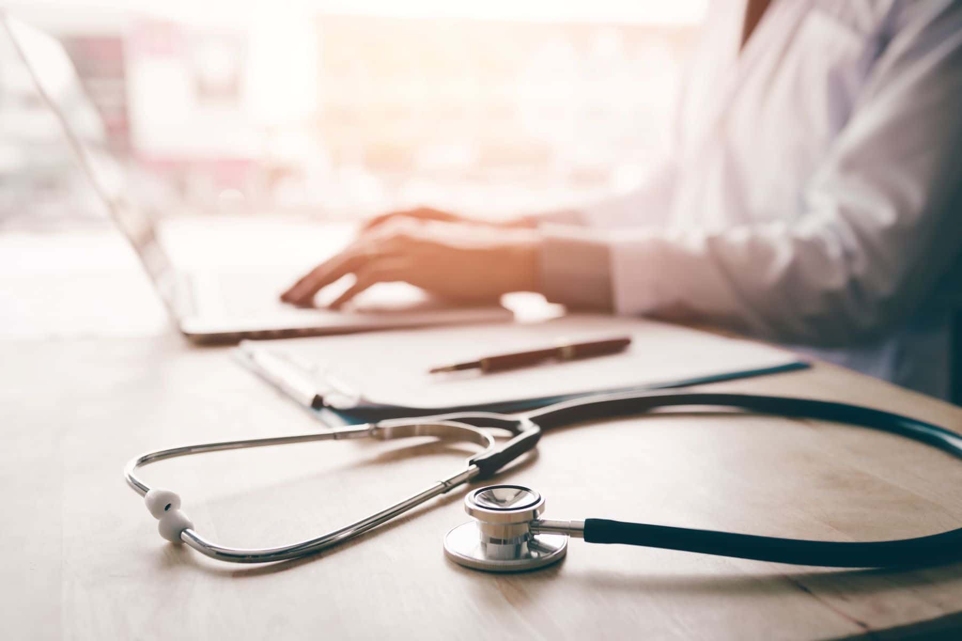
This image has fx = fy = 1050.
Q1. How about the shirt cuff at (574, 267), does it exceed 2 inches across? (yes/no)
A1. yes

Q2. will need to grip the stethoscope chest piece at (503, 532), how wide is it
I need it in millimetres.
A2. 41 millimetres

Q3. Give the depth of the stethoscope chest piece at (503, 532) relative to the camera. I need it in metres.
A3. It's roughly 0.365 metres from the lens.

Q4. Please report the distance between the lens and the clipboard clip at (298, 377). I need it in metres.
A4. 0.539 metres from the camera.

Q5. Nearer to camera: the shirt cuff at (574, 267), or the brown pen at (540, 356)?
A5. It looks like the brown pen is nearer.

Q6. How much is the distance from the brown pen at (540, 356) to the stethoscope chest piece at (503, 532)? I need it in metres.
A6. I get 0.229 metres.

